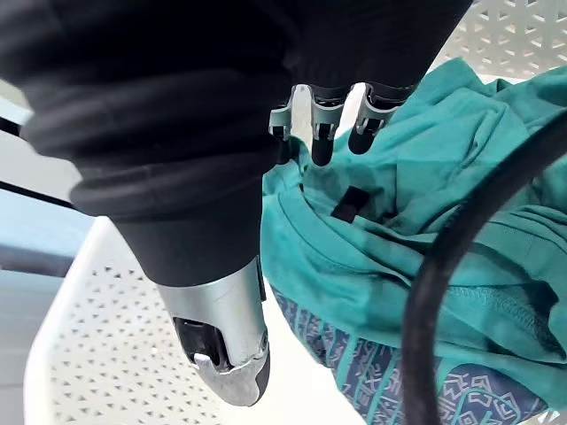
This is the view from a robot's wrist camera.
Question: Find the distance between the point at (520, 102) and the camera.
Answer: Roughly 17.0 cm.

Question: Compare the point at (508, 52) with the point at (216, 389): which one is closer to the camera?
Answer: The point at (216, 389).

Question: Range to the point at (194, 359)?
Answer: Roughly 8.5 cm.

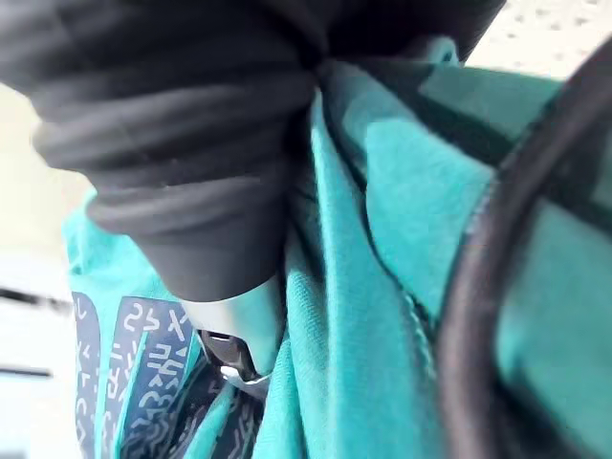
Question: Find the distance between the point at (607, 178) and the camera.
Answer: Roughly 4.2 cm.

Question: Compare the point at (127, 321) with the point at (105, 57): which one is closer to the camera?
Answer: The point at (105, 57).

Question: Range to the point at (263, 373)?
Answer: Roughly 7.3 cm.

